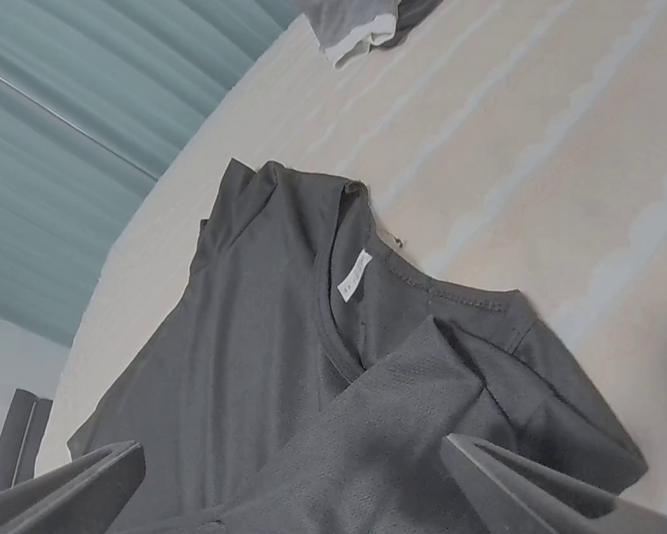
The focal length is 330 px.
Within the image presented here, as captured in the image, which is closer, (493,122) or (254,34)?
(493,122)

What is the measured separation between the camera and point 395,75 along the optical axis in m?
0.323

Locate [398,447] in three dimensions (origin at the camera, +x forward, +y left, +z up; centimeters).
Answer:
(12.5, -2.8, -7.3)

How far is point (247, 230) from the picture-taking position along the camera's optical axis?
13.93 inches

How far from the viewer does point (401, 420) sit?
0.429 feet

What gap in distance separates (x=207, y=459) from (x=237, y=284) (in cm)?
16.3

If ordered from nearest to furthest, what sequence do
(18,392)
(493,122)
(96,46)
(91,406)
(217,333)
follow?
(493,122) → (217,333) → (91,406) → (96,46) → (18,392)

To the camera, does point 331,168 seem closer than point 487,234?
No

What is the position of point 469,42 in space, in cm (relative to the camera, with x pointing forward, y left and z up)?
(26.5, -13.1, 20.5)

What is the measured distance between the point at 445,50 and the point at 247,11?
1428 millimetres

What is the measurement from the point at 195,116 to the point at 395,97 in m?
1.474

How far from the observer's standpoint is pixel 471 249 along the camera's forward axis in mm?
173

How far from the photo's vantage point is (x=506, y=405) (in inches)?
4.45

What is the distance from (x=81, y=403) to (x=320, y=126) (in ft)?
2.320

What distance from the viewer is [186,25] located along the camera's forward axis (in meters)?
1.180

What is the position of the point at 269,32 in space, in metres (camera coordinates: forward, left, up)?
(1.329, 0.264, 1.091)

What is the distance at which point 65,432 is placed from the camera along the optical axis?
53.8 centimetres

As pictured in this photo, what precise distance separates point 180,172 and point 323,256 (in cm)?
89.2

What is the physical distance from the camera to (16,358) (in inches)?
63.77

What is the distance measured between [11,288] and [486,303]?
2632 mm

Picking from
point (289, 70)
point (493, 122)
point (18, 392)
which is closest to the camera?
point (493, 122)

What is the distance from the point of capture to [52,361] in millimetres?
1844

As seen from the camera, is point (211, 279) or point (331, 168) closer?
point (331, 168)
